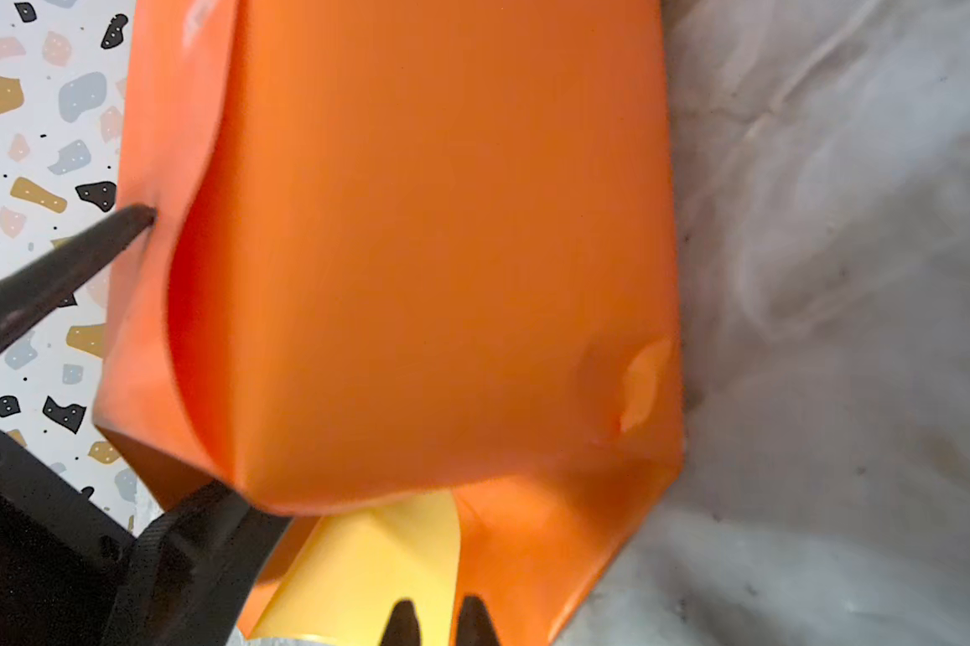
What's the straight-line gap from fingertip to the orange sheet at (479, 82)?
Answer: About 81 millimeters.
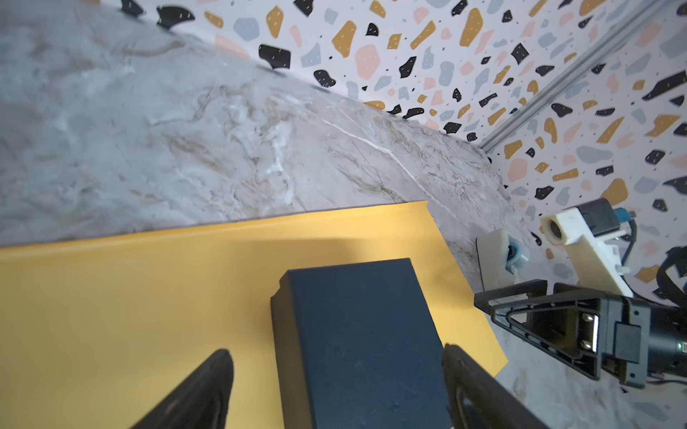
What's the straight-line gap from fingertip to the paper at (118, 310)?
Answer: About 188 millimeters.
